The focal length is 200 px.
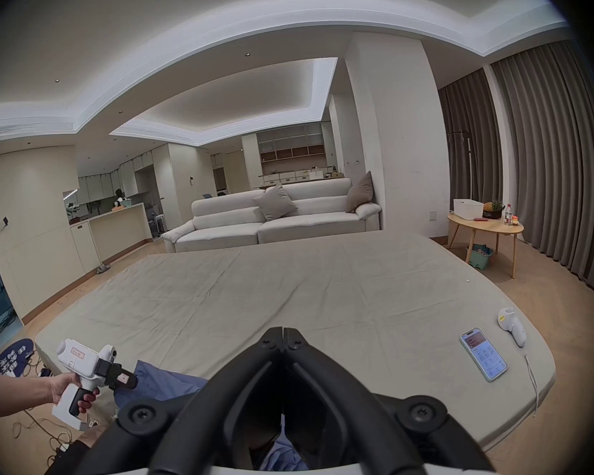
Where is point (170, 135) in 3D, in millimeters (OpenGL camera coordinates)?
(-3148, 2648, -4096)

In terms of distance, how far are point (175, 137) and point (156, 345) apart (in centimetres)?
563.0

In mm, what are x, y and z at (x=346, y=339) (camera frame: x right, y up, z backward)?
(124, -244, -446)

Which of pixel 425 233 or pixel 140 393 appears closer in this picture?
pixel 140 393

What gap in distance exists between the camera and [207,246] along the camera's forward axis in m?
2.283

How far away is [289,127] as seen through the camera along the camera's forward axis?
536.7cm

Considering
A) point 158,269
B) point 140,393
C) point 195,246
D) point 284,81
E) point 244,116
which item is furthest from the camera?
point 244,116

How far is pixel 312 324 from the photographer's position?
20.23 inches

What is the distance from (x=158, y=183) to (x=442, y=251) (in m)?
5.990

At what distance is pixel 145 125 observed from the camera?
310.1 centimetres

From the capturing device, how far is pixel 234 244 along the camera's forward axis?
7.371 feet

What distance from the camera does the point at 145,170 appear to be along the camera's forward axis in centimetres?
468.7

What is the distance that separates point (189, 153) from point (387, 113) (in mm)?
5724

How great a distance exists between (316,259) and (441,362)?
0.670 metres

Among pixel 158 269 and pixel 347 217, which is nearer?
pixel 158 269

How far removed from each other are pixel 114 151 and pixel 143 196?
2009 mm

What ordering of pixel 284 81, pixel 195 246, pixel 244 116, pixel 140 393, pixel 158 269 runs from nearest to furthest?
pixel 140 393 < pixel 158 269 < pixel 195 246 < pixel 284 81 < pixel 244 116

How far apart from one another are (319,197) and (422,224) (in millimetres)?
1304

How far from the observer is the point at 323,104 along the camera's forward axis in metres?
4.042

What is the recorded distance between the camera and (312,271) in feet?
2.667

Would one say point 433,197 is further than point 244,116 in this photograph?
No

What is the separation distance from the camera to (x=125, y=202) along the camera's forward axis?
333.9 cm

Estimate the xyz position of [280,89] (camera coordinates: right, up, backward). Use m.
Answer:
(-0.275, 2.958, -3.383)
